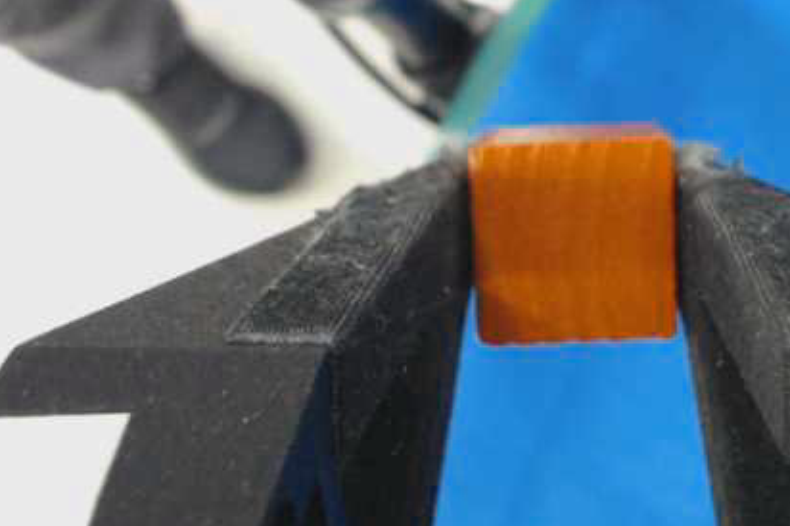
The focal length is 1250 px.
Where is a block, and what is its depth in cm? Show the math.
Pixel: (572, 233)
Edges: (472, 238), (675, 232)
Size in the image = √((675 − 472)² + (238 − 232)²) = 203 px
Physical size ≈ 2.5 cm
Distance = focal length × physical size ÷ size in the image = 1250 × 2.5 ÷ 203 = 15.4 cm
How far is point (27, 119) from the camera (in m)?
1.427
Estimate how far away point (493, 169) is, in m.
0.153
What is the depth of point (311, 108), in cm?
138.1
